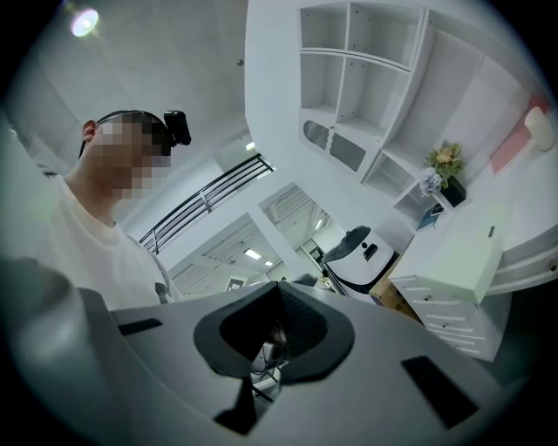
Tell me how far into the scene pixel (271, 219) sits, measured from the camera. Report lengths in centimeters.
Looks like 317.5 centimeters.
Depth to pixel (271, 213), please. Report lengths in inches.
Looks like 114.9 inches.
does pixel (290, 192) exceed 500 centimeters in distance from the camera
no
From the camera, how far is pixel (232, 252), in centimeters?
Roughly 333.5 centimeters.
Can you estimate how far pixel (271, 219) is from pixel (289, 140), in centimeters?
Looks like 192.5 centimeters.
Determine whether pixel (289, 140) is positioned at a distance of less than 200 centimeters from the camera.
yes
